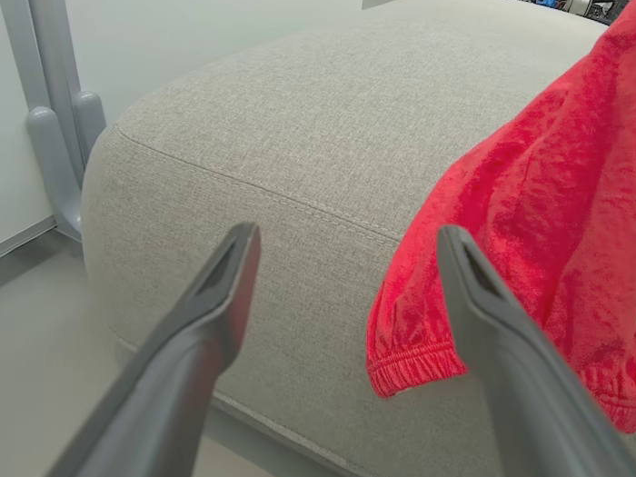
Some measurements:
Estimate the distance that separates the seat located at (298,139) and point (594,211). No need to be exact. around 21 centimetres
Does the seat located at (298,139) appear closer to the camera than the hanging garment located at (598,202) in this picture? nope
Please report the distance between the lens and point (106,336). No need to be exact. around 60 centimetres
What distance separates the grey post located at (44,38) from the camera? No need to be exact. around 56 centimetres
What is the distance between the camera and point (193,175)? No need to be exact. around 34 centimetres
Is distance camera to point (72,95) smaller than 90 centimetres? yep
